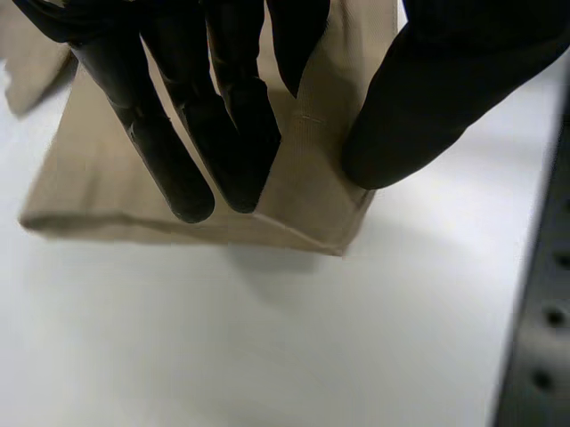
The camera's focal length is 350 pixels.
> camera to the spot at x=425, y=390 distance pls
A rough figure will do.
About 8 in from the camera.
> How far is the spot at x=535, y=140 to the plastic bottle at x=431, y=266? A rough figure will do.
There isn't a plastic bottle in this view.
> Can you see the tabletop? Answer yes or no.
Yes
